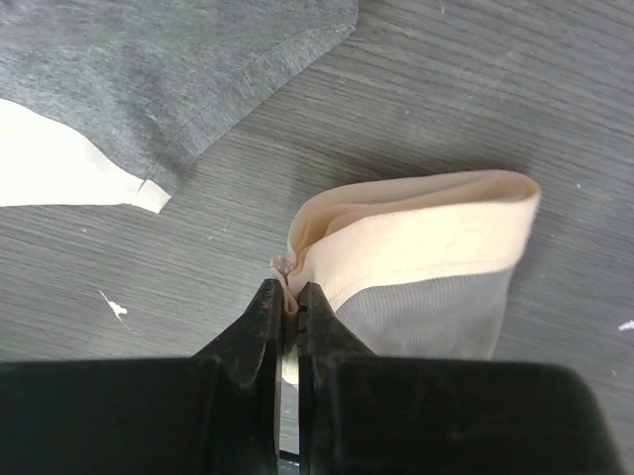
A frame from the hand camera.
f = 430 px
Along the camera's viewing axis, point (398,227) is 18.3 cm out.
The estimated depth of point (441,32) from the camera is 15.7 cm.
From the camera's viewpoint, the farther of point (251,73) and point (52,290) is point (52,290).
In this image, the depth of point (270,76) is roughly 16.5 cm.
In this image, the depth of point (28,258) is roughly 22.1 cm.
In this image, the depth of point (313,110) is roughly 17.4 cm.
